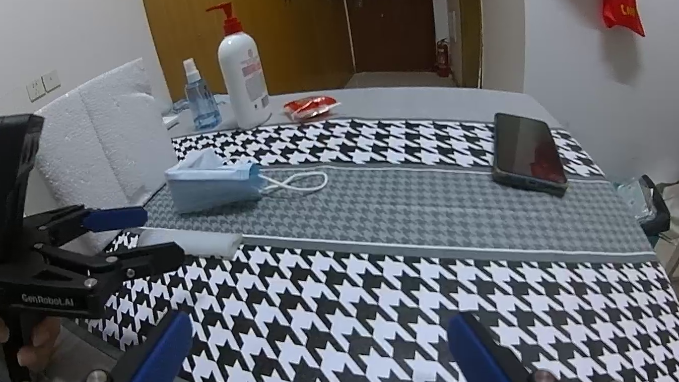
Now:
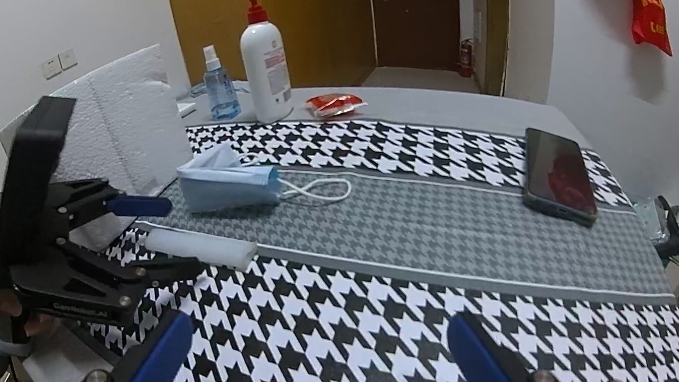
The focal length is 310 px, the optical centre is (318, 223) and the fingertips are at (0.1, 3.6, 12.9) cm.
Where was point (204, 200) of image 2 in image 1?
[192, 200]
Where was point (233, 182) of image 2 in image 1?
[217, 179]
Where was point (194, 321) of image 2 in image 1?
[186, 308]
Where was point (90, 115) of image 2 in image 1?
[84, 127]
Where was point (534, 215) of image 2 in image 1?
[504, 190]
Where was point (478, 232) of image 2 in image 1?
[450, 208]
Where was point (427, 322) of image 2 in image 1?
[405, 289]
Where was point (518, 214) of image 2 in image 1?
[488, 190]
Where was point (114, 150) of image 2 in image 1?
[107, 161]
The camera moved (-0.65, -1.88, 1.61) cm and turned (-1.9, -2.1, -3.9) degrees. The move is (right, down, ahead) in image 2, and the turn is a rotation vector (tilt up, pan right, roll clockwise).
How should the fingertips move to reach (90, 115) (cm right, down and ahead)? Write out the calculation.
In image 1: (84, 127)
Lens distortion: too large to triangulate
Depth: about 21.4 cm
Right of the camera: about -21.0 cm
Down from the camera: about -10.0 cm
From the fingertips = (right, down, depth) - fingertips = (-21.0, -10.0, 21.4) - (0.1, 3.6, 12.9) = (-21.1, -13.6, 8.5) cm
If I closed now, would that point be between the fingertips? no
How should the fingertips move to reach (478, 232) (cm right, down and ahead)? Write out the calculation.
In image 1: (450, 208)
Lens distortion: noticeable, but triangulation still works here
Corrected for the turn = (450, 208) rotated by (1.9, 2.1, 3.9) degrees = (465, 207)
Parallax in y = 207 - 232 = -25 px
Pixels from centre = 207 - 223 = -16 px
Depth = (focal length * move down - pixels from centre * move ahead) / parallax = (310 * (-1.88) - (-16) * 1.61) / (-25) = (-582.8 - (-25.76)) / (-25) = -557.04 / (-25) = 22.3 cm
Right of the camera: about 12.7 cm
Down from the camera: about 0.7 cm
From the fingertips = (right, down, depth) - fingertips = (12.7, 0.7, 22.3) - (0.1, 3.6, 12.9) = (12.6, -2.9, 9.4) cm
If I closed now, would that point be between the fingertips? no
